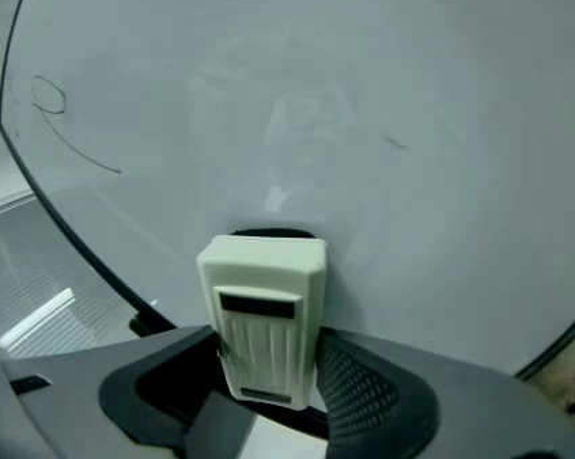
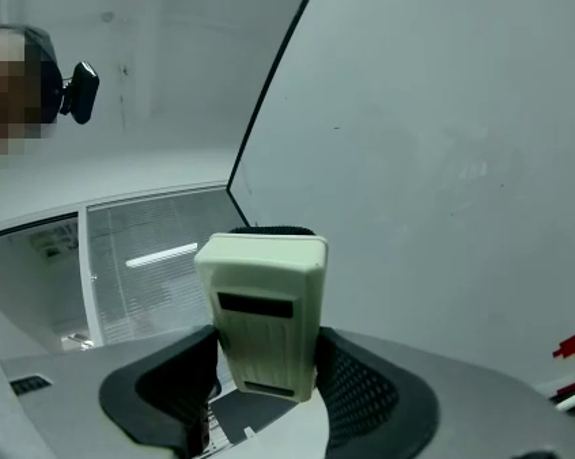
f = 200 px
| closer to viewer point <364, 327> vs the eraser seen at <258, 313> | the eraser seen at <258, 313> |
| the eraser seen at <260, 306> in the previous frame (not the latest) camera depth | 7.6 cm |
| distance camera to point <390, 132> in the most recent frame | 30.8 cm |
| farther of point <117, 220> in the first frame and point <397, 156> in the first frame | point <117, 220> in the first frame |
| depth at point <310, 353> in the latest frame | 9.8 cm |
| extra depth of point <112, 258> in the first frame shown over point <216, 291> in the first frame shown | 7.7 cm |
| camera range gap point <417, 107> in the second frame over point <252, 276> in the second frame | 18.3 cm |
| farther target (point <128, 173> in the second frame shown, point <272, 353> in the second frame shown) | point <128, 173> in the second frame shown |
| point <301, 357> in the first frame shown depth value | 8.4 cm |
